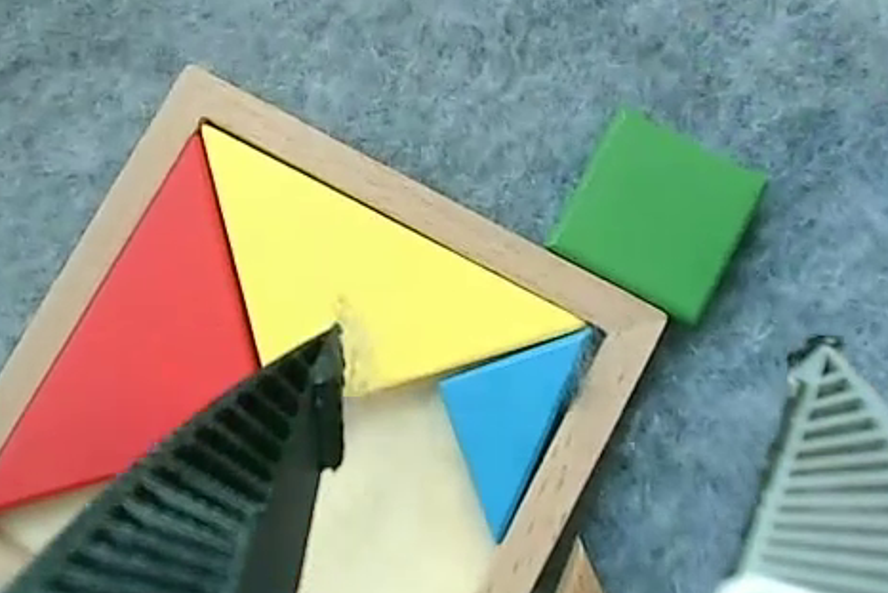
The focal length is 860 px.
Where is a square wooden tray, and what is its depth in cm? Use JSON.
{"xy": [429, 197], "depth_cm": 19.2}
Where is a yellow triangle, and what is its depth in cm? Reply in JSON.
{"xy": [355, 275], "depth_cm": 18.8}
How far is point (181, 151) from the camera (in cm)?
19.7
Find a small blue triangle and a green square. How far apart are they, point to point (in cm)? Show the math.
Small blue triangle: at (515, 410), depth ≈ 17.9 cm
Green square: at (658, 216), depth ≈ 18.4 cm
Offset in the image plane ≈ 5.1 cm
Depth offset = 18.4 − 17.9 = 0.5 cm
Total distance = √(offset in the image plane² + depth offset²) = √(5.1² + 0.5²) = 5.1 cm
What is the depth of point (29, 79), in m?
0.21
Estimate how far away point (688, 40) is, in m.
0.20
